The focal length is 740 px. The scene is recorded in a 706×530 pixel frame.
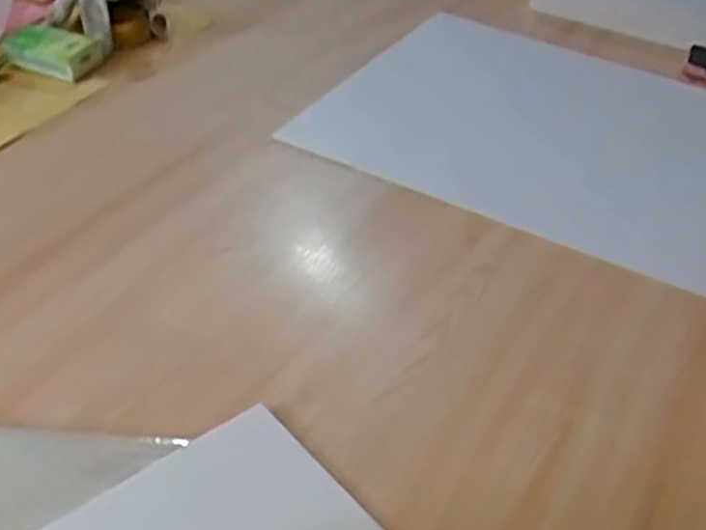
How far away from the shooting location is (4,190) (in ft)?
2.20

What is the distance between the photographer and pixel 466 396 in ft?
1.63

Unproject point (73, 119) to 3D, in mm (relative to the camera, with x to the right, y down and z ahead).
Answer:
(-269, -140, 762)

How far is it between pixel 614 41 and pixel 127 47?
60.7 cm

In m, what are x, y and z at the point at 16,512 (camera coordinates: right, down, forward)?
(-0.184, 0.137, 0.422)

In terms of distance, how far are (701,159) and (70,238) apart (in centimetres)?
82.6

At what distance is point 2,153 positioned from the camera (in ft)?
2.30

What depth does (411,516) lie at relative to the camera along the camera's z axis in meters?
0.44

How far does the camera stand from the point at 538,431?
0.49 m

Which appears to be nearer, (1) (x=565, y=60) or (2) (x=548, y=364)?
(2) (x=548, y=364)

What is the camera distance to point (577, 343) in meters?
0.54

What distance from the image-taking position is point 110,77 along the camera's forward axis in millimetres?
829

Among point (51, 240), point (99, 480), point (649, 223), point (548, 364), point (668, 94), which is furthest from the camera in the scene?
point (649, 223)

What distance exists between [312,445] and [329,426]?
0.02m

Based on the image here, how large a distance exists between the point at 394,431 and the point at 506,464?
76 millimetres

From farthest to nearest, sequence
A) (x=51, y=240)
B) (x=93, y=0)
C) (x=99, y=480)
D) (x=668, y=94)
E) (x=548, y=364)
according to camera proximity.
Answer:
(x=668, y=94) → (x=93, y=0) → (x=51, y=240) → (x=548, y=364) → (x=99, y=480)

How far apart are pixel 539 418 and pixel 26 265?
413mm

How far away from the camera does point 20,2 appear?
0.92 meters

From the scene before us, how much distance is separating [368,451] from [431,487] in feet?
0.15

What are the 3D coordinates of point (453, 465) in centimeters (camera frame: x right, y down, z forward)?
(6.5, 13.0, 47.0)

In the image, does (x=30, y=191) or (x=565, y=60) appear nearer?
(x=30, y=191)

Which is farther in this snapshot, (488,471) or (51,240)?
(51,240)

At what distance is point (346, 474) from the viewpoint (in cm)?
45.8
